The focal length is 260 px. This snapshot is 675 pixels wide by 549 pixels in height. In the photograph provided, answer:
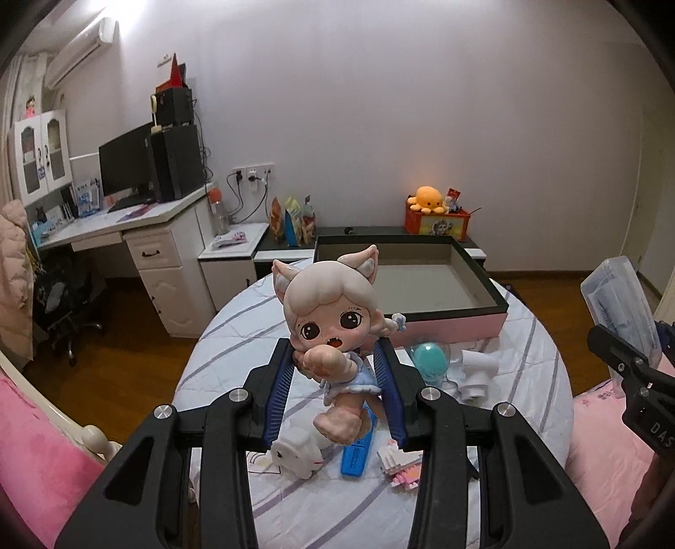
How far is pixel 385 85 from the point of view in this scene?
1.06m

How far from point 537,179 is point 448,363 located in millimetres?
1777

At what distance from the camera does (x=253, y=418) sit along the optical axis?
0.07 metres

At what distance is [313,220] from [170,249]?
0.71 meters

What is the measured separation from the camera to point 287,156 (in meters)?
1.28

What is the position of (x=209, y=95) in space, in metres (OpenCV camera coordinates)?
(-0.673, -1.009, 1.061)

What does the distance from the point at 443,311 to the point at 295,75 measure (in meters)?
1.35

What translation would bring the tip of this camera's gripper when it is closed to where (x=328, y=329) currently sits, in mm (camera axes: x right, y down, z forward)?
(-1, -15, -29)

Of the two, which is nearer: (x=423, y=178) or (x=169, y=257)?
(x=169, y=257)

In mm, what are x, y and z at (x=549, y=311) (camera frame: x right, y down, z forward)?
(1518, 229, 1332)

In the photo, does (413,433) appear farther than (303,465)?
No

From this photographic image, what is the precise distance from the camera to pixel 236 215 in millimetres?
1448

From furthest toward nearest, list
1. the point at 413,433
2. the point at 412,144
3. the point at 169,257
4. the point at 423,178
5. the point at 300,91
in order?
the point at 423,178 > the point at 412,144 > the point at 300,91 > the point at 169,257 > the point at 413,433

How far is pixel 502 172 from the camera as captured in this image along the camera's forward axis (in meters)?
1.27

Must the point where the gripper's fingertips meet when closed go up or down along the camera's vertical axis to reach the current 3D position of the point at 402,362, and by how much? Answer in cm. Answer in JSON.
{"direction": "down", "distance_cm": 6.4}

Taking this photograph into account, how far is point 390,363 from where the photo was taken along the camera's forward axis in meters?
0.09

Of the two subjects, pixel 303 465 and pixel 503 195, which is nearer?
pixel 303 465

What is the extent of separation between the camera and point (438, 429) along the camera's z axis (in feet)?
0.19

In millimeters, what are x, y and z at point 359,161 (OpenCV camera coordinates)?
(152, -626, 1302)

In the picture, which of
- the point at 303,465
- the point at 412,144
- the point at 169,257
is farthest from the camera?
the point at 412,144

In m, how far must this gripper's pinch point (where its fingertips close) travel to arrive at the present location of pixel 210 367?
0.25

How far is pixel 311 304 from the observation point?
3.99 inches

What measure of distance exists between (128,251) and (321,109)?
1781mm

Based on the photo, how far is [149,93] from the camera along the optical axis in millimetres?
992

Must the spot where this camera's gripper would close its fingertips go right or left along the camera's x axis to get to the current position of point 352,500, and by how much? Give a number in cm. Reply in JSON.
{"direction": "right", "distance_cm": 2.0}

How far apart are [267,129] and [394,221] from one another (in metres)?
0.90

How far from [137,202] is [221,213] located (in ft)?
1.72
